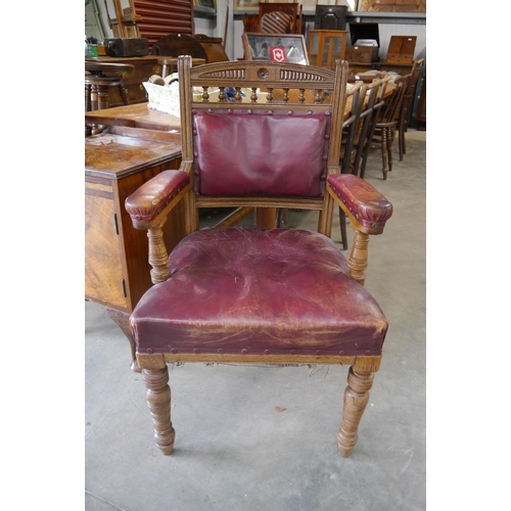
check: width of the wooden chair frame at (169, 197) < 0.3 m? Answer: no
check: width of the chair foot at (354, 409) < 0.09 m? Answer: yes
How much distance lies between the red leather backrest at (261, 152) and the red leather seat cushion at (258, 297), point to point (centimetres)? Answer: 50.4 cm
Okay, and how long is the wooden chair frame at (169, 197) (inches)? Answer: 41.6 in
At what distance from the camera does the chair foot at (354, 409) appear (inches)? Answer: 59.9 in
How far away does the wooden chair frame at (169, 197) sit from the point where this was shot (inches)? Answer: 58.0 in
